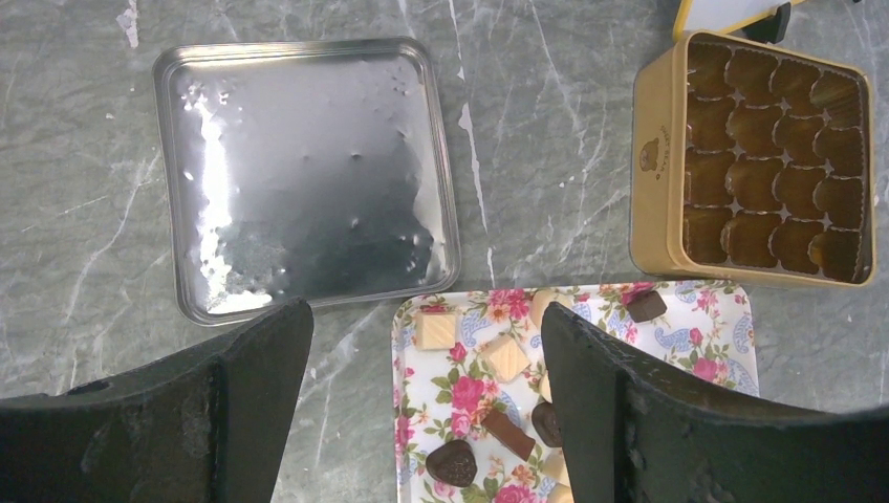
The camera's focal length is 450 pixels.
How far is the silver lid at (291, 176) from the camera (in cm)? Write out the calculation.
Actual size ≈ 19.1 cm
Opposite edges: (168, 190), (448, 160)
Apparent size = √((448 - 168)² + (190 - 160)²) = 282 px
Distance from the camera = focal length · actual size / apparent size = 450 · 19.1 / 282 = 30.5 cm
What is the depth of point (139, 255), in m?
0.288
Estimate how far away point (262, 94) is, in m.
0.313
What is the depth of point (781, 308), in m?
0.399
